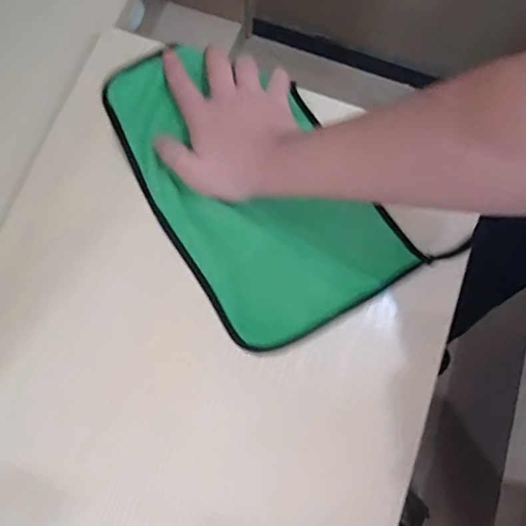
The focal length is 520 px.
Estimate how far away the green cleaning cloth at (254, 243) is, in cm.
47.2
